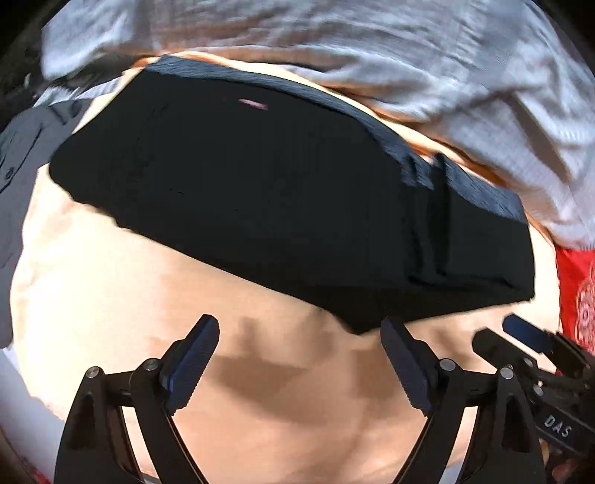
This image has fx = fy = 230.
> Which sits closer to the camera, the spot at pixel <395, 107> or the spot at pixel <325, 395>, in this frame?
That would be the spot at pixel <325, 395>.
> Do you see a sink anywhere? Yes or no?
No
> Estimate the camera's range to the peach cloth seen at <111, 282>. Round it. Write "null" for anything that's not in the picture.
Close to 5 inches.
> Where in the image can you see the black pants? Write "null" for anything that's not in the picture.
<282, 193>
